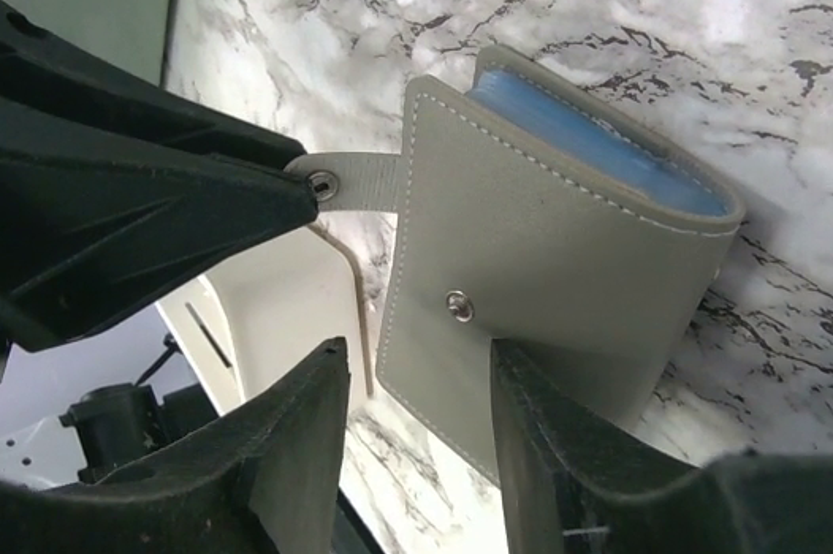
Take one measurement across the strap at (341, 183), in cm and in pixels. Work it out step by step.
Actual size ≈ 1.7 cm
Opposite edges: (341, 211), (343, 153)
Size in the image = √((343 - 341)² + (211 - 153)²) = 58 px
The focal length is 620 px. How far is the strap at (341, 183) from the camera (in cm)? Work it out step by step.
Distance from the camera = focal length · actual size / size in the image = 620 · 1.7 / 58 = 18.2 cm
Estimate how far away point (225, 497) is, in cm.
6.6
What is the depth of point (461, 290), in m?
0.149
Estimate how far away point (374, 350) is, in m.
0.288
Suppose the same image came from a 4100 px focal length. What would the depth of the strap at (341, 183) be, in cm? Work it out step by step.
Distance from the camera = focal length · actual size / size in the image = 4100 · 1.7 / 58 = 120.2 cm
